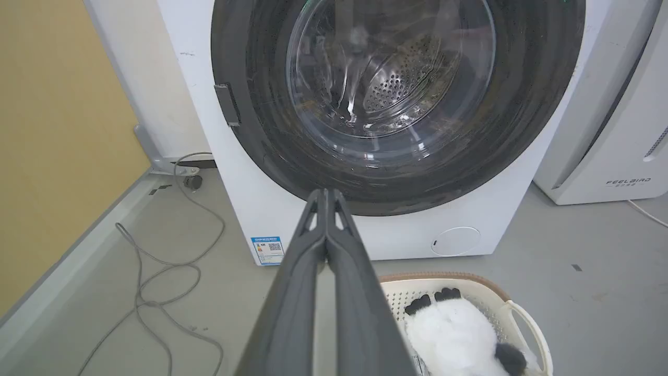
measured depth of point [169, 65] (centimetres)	86
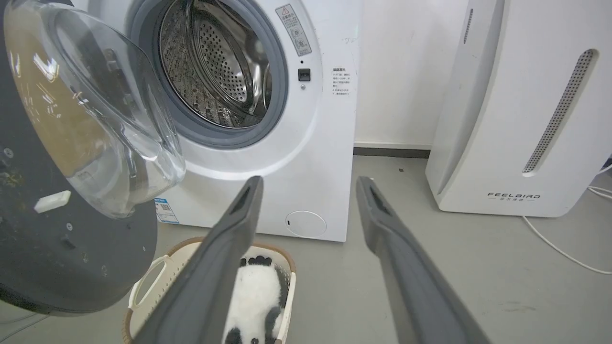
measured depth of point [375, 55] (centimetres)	82
